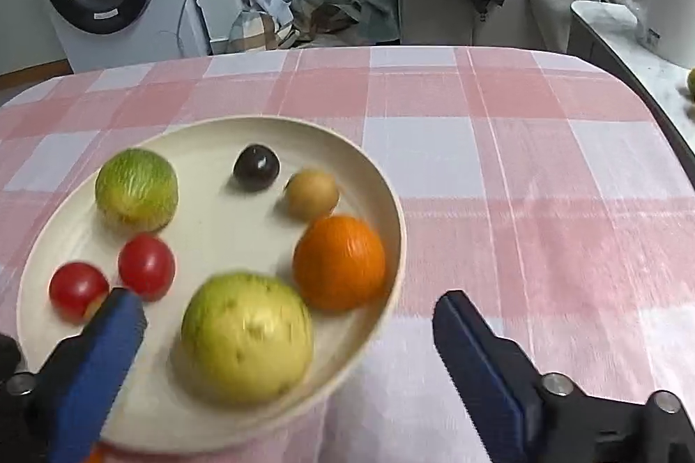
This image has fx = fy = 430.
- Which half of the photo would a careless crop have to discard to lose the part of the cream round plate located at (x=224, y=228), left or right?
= left
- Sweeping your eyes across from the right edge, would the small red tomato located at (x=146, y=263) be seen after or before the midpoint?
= after
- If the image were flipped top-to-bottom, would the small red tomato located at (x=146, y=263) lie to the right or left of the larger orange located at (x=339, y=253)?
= left
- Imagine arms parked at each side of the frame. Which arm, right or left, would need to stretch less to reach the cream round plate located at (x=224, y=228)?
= left
